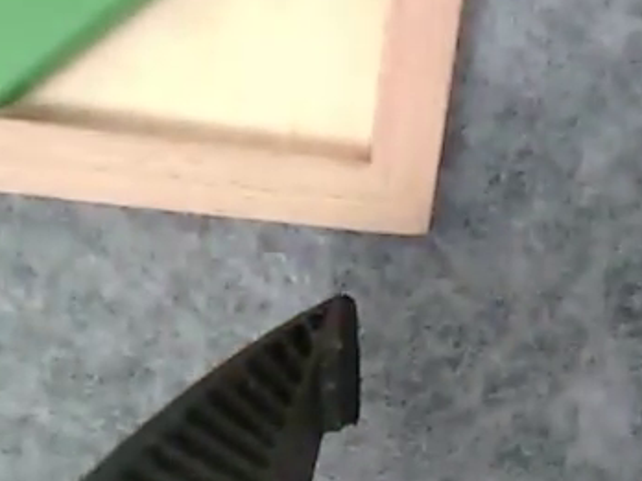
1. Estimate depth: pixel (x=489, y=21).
5.0 inches
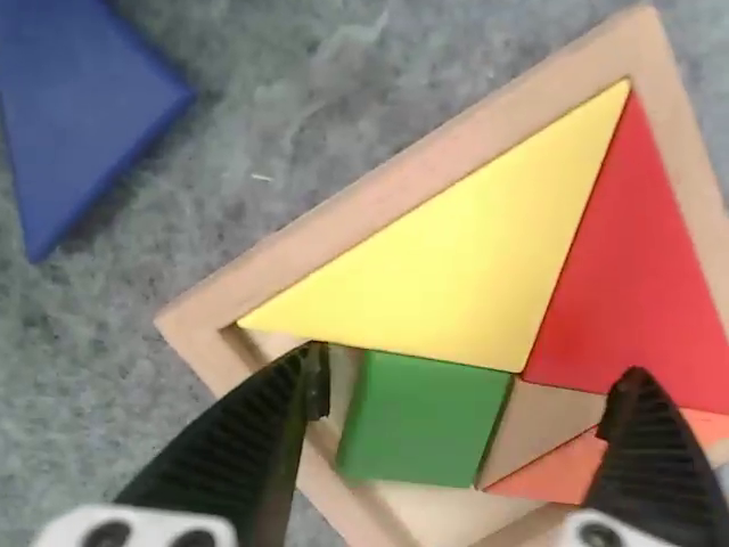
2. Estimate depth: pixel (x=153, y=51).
4.0 inches
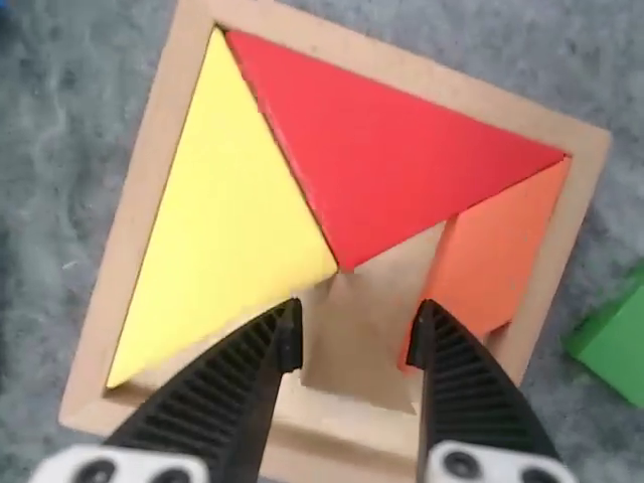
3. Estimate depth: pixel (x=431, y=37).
5.2 inches
